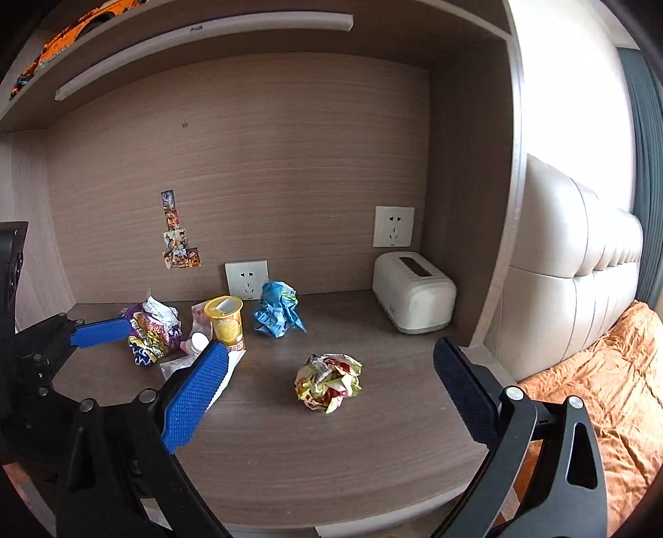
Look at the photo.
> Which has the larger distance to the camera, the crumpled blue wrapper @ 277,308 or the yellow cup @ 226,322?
The crumpled blue wrapper sits farther back.
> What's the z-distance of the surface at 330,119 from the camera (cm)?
Maybe 39.8 cm.
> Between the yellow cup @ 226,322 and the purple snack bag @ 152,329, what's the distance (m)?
Around 0.136 m, point to point.
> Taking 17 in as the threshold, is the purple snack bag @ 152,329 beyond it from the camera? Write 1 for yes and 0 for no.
0
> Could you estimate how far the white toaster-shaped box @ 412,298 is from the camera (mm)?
About 382 mm from the camera.
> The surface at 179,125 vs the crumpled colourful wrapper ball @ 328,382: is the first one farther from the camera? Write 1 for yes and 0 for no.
1
